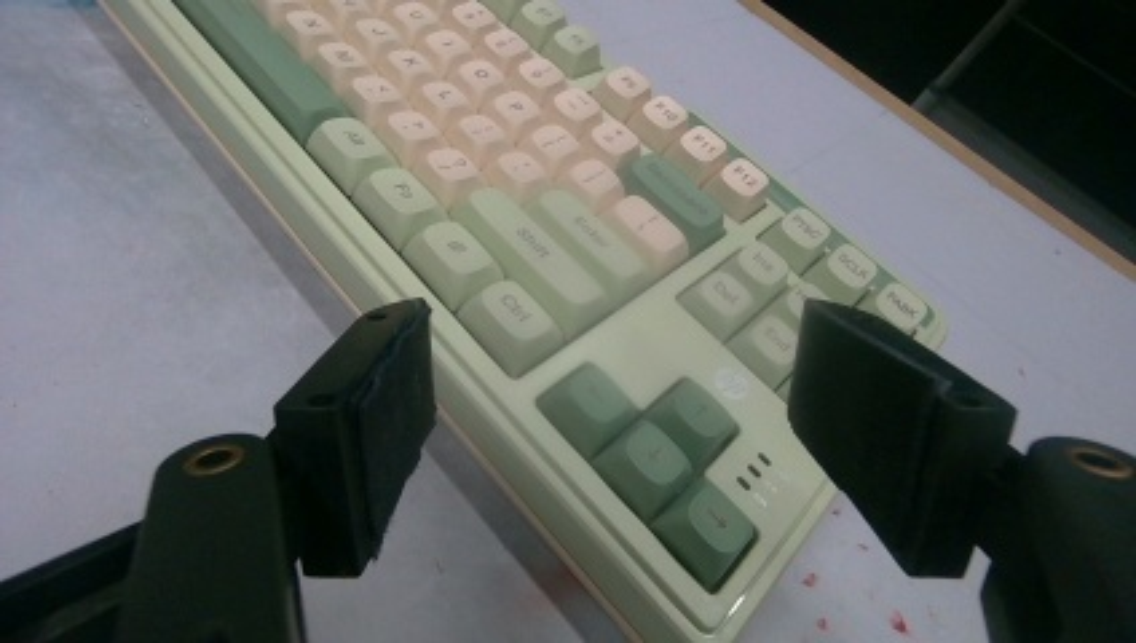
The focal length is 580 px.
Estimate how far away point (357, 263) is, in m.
0.150
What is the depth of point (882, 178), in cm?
32.0
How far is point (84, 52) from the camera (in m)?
0.191
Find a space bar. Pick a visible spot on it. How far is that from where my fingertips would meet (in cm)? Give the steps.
Where the fingertips would meet: at (612, 355), depth ≈ 11.2 cm
Space bar: at (301, 100), depth ≈ 16.8 cm
Forward = object depth - fingertip depth = 16.8 - 11.2 = 5.6 cm
Right of the fingertips ≈ -8.6 cm
Down from the fingertips ≈ -7.0 cm
Distance = √(forward² + right² + down²) = √(5.6² + (-8.6)² + (-7.0)²) = 12.4 cm
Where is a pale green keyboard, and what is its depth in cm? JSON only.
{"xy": [491, 180], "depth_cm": 17.6}
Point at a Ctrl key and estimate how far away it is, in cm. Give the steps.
Pixel: (502, 314)
Edge pixels: (482, 292), (540, 358)
Span in pixels = √((540 - 482)² + (358 - 292)²) = 88 px
Real span ≈ 2.2 cm
Distance from the camera = focal length · real span / span in pixels = 580 · 2.2 / 88 = 14.5 cm
